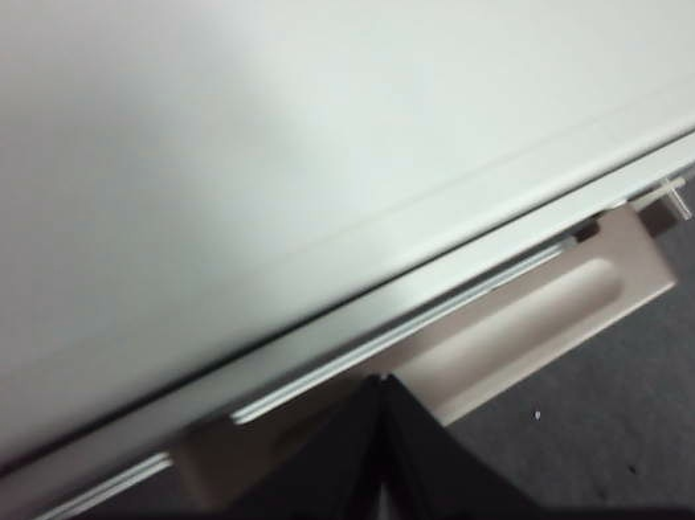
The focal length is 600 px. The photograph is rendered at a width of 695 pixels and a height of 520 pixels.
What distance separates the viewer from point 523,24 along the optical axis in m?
0.123

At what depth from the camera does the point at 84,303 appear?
103 millimetres

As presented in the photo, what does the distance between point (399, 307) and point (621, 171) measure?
0.055 m

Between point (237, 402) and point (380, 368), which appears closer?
point (237, 402)

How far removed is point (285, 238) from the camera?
0.109 meters

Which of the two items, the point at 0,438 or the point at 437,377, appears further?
the point at 437,377

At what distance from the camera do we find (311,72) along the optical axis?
116mm

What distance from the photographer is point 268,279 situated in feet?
0.351

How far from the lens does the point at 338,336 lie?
0.351 feet

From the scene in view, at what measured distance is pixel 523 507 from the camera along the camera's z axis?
7.7 cm

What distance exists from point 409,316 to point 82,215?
0.199ft

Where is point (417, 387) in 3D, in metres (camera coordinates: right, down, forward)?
(0.015, 0.028, 0.131)

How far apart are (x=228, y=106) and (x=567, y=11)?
7.3 cm

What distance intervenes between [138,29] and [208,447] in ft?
0.267

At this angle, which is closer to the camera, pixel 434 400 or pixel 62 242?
pixel 62 242

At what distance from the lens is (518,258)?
0.400 feet

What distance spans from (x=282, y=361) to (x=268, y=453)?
1.20 inches

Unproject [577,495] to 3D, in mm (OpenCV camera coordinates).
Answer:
(125, 129, 320)

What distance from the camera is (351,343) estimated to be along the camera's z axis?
11.0 centimetres

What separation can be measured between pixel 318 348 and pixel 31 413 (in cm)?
4.6

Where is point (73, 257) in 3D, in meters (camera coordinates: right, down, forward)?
(-0.046, 0.000, 0.104)
